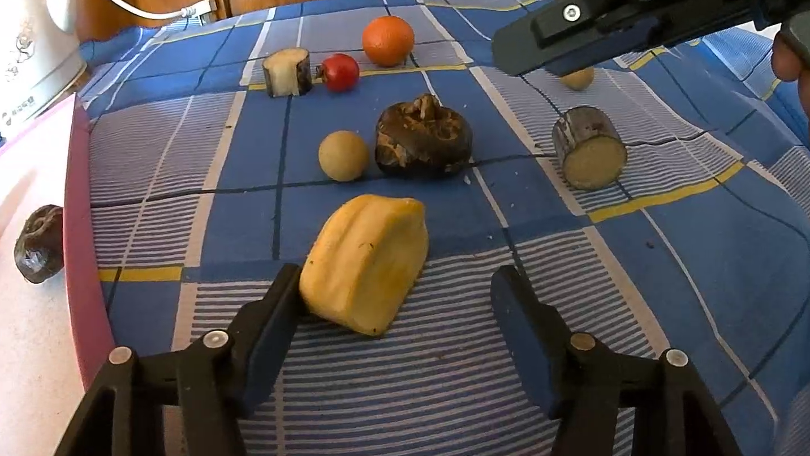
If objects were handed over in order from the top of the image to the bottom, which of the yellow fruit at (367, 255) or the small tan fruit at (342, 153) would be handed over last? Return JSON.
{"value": "the yellow fruit"}

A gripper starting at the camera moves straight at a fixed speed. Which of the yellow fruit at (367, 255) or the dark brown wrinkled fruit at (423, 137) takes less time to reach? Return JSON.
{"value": "the yellow fruit"}

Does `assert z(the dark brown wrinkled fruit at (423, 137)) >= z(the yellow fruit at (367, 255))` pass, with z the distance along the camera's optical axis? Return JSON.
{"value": "yes"}

